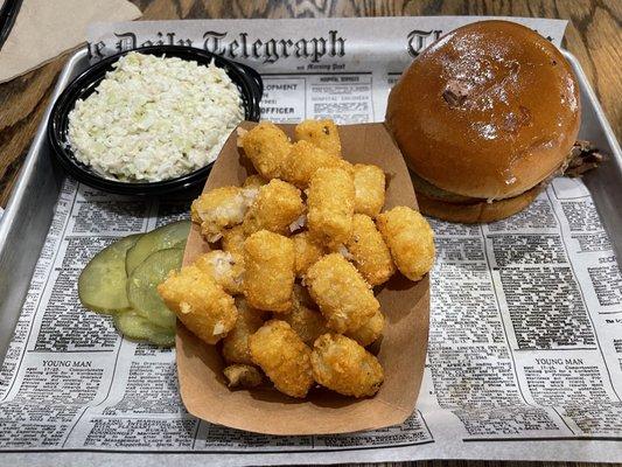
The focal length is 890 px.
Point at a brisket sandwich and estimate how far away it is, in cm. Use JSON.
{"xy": [484, 119], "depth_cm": 45.1}
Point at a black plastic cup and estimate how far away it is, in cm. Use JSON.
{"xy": [99, 74], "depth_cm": 53.7}
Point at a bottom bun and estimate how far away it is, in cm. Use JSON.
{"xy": [476, 208], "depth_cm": 48.3}
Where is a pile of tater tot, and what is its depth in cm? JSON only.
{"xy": [298, 265], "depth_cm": 40.4}
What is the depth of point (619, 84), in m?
0.56
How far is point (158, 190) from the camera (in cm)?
48.1
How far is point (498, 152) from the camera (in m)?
0.45
